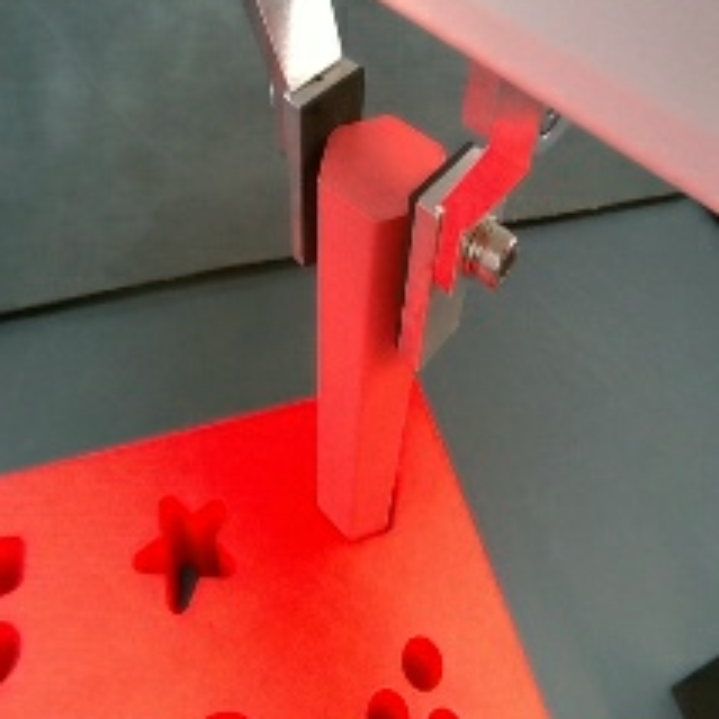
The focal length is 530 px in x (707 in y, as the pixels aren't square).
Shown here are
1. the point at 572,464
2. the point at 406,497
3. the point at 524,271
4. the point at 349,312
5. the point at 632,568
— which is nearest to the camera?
the point at 349,312

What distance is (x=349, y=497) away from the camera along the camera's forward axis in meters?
0.189

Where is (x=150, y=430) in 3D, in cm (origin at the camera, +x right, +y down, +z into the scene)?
(-11.3, 2.9, 27.9)

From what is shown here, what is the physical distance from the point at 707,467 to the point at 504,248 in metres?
0.275

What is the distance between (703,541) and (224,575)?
254 millimetres

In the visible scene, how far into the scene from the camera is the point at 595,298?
0.377m

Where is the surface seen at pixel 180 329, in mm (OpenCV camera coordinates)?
(-109, -14, 317)

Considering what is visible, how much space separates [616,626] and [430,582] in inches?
4.56

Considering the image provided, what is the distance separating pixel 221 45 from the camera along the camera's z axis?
32.2 centimetres

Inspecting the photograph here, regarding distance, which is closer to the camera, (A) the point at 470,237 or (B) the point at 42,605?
(A) the point at 470,237

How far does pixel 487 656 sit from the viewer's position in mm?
193

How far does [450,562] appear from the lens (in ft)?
0.690

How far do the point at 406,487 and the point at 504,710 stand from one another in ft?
0.240

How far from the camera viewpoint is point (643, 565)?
276 millimetres

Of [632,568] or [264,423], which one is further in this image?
[632,568]

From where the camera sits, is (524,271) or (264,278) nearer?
(264,278)

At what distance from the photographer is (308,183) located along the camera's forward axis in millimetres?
136

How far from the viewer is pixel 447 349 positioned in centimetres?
33.6

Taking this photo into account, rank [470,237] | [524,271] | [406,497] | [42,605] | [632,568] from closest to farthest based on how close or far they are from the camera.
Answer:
1. [470,237]
2. [42,605]
3. [406,497]
4. [632,568]
5. [524,271]

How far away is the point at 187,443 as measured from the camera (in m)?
0.221

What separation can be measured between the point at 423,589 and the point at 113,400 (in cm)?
18.8

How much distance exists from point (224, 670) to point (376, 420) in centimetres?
8.6

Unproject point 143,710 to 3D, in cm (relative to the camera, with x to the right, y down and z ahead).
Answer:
(-7.2, 8.8, 16.9)
